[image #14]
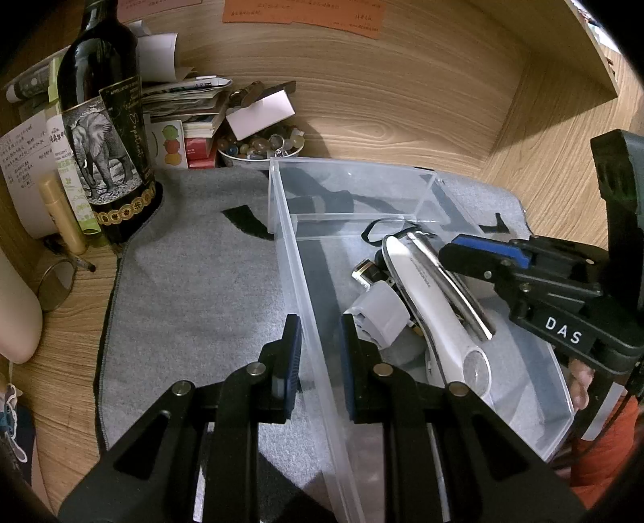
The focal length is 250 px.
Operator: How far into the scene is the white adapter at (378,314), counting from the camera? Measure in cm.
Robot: 14.9 cm
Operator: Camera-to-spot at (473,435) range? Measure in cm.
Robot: 4.4 cm
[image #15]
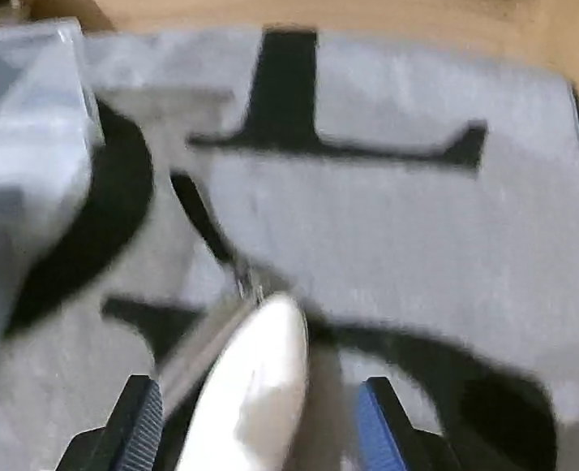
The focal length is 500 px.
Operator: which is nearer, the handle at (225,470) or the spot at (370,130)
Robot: the handle at (225,470)
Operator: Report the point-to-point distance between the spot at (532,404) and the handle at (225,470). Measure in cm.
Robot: 12.1 cm
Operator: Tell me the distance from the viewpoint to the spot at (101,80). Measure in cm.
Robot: 31.5 cm
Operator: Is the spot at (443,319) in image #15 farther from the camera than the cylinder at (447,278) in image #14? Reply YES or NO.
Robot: YES
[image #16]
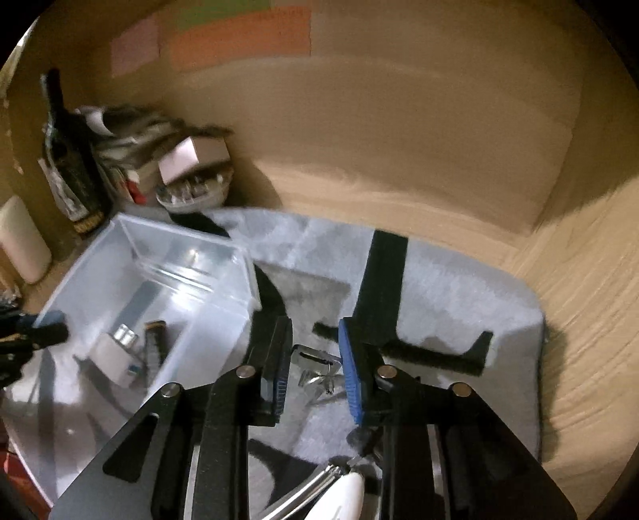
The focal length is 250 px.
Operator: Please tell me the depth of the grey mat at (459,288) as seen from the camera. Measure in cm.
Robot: 22.3 cm
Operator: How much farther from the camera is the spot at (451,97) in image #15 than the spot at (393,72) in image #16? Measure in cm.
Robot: 11.8 cm
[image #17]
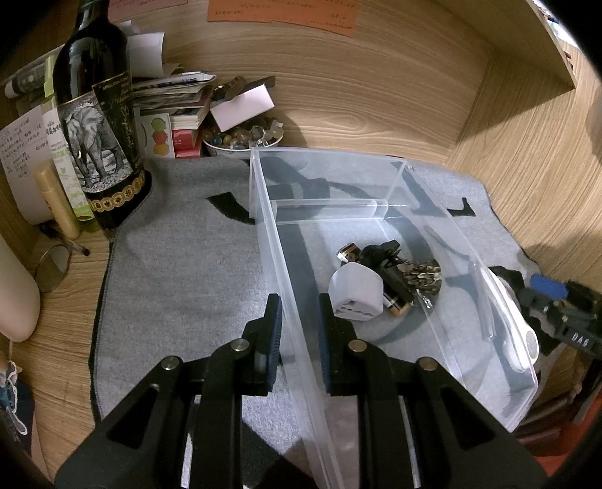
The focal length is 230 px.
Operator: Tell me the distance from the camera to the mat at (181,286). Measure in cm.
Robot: 16.8 cm
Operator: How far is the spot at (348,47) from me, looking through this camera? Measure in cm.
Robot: 24.8 cm
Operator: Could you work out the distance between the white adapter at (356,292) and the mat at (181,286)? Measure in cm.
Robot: 13.6 cm
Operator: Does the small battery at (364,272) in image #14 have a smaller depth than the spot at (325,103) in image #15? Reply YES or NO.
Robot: YES
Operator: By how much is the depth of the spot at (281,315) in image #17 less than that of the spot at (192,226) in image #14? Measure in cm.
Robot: 10.5 cm
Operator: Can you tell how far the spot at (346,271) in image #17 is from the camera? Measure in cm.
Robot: 16.1 cm
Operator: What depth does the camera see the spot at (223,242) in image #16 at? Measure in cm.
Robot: 16.6 cm
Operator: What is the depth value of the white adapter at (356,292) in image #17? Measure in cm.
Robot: 15.0 cm
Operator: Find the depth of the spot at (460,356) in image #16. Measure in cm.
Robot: 18.4 cm
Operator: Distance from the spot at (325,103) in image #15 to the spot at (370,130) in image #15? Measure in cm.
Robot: 3.5 cm
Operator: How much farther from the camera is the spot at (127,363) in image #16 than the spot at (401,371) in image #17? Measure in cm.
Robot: 7.4 cm
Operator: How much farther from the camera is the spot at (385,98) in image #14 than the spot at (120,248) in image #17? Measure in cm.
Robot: 14.9 cm
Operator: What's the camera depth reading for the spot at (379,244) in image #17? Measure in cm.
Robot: 23.7 cm
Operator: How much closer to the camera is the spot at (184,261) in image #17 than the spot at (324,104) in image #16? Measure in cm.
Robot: 5.2 cm
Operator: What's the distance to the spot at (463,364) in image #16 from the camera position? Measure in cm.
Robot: 17.9 cm
